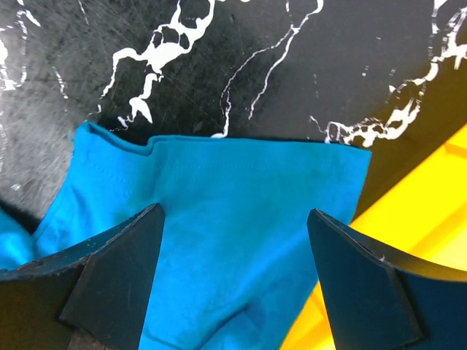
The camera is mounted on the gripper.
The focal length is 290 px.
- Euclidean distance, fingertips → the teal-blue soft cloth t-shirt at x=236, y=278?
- ~5.4 centimetres
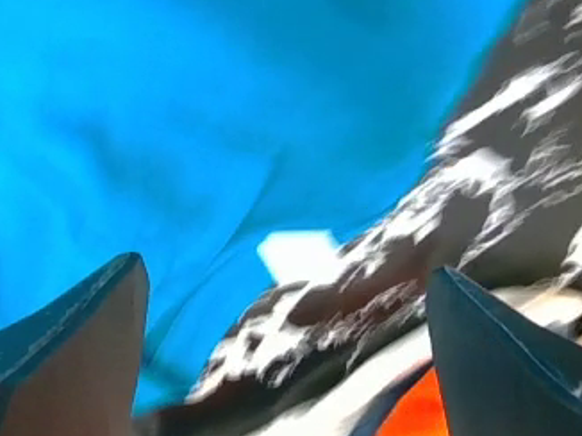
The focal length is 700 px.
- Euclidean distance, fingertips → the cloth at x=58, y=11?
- ~10.9 centimetres
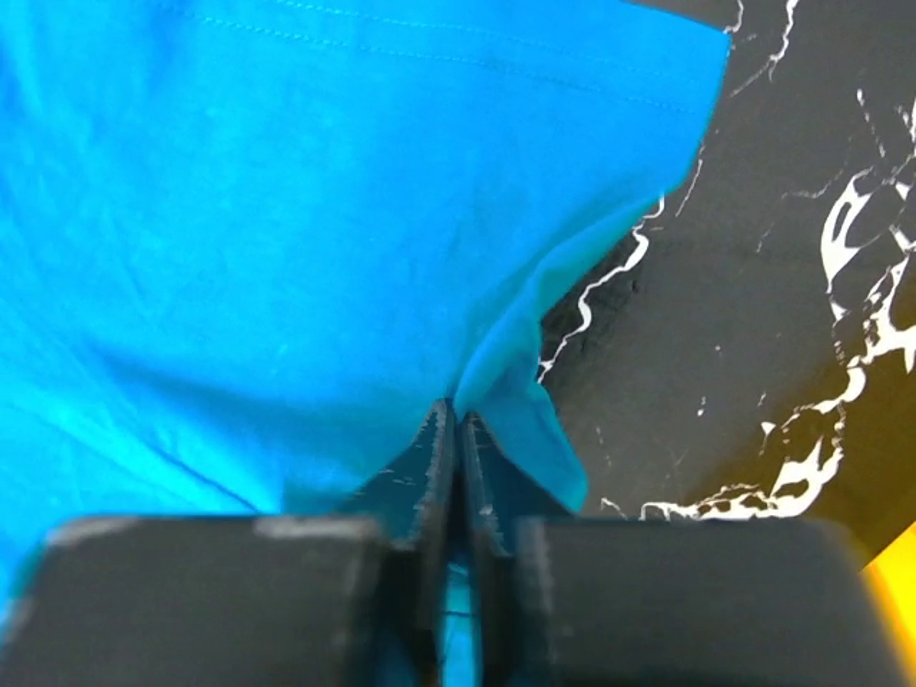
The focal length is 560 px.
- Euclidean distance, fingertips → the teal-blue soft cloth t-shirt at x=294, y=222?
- ~6.6 centimetres
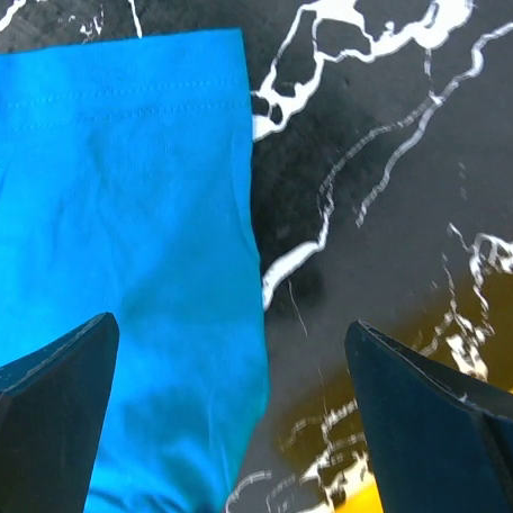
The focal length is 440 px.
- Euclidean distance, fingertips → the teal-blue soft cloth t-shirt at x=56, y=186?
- ~7.4 centimetres
